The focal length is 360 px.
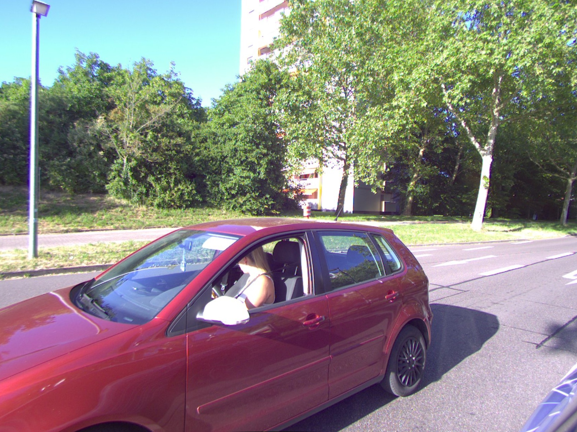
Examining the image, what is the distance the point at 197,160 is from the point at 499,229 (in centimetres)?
1999

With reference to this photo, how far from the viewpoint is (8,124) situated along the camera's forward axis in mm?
18764

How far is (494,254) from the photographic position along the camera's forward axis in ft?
43.8

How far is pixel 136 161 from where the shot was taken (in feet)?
62.6

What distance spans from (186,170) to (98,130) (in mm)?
5135

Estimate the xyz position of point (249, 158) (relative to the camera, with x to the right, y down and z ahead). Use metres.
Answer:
(-2.49, -3.45, 22.30)

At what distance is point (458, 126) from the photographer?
2800cm

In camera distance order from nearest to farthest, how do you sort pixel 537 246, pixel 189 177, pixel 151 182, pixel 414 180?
pixel 537 246, pixel 151 182, pixel 189 177, pixel 414 180

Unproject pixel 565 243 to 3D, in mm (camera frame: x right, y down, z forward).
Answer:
(13968, 1353, 18583)

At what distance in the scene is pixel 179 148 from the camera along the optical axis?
2135 cm

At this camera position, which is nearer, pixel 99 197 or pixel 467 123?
pixel 99 197

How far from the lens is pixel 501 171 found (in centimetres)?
4278

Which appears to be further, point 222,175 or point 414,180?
point 414,180

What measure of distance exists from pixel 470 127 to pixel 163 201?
2309 centimetres

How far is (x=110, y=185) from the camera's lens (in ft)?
59.7

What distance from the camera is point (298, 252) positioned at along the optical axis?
4076 mm

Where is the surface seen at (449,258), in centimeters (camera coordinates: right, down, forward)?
(535, 137, 1218)

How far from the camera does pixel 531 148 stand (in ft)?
132

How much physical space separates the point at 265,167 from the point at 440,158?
2635cm

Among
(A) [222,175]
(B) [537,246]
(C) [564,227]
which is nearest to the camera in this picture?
(B) [537,246]

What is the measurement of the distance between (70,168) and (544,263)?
821 inches

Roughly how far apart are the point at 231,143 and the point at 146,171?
5471mm

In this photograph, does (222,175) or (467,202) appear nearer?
(222,175)
